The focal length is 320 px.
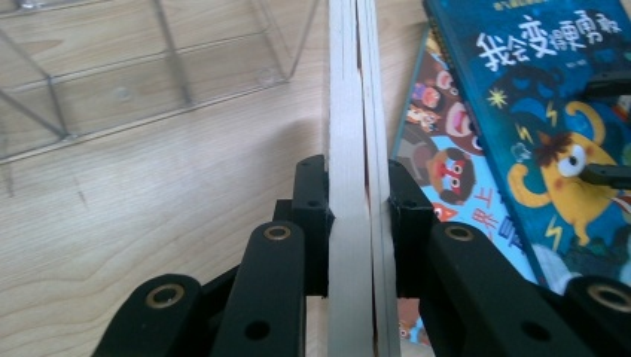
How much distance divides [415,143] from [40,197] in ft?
0.839

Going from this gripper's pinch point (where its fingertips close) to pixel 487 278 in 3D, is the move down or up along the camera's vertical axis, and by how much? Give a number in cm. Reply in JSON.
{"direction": "down", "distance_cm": 1.7}

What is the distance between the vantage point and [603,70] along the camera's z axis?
294 millimetres

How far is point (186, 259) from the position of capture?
0.699 ft

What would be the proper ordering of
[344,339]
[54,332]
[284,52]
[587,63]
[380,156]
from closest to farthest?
[344,339] < [380,156] < [54,332] < [284,52] < [587,63]

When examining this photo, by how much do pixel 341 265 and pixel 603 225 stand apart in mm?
286

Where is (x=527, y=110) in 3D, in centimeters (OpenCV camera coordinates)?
(17.5, -5.6, 26.4)

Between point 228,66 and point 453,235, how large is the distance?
8.71 inches

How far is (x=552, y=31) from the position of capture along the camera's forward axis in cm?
28.9

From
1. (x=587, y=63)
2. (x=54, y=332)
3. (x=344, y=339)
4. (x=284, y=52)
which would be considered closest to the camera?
(x=344, y=339)

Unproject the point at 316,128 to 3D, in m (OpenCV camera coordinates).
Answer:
(0.001, -0.039, 0.252)

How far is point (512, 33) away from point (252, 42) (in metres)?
0.223

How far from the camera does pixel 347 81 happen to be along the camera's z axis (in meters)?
0.106

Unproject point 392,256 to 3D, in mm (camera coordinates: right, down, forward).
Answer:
(20, 20, 84)

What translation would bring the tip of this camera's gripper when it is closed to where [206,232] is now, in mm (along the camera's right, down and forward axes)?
(-84, 35, 107)

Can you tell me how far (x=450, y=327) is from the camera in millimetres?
68

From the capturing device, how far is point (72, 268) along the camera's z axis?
0.198 meters

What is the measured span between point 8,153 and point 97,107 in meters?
0.058

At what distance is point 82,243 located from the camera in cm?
20.2

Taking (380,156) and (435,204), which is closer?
(380,156)

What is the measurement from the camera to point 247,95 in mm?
245

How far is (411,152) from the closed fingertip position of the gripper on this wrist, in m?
0.147

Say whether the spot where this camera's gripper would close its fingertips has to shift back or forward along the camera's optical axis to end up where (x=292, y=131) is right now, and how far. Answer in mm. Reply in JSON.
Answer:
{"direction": "forward", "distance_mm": 136}

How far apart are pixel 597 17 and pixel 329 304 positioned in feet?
1.299

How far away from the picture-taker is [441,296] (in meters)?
0.073

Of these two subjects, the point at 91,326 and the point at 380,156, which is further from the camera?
the point at 91,326

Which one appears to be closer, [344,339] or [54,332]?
[344,339]
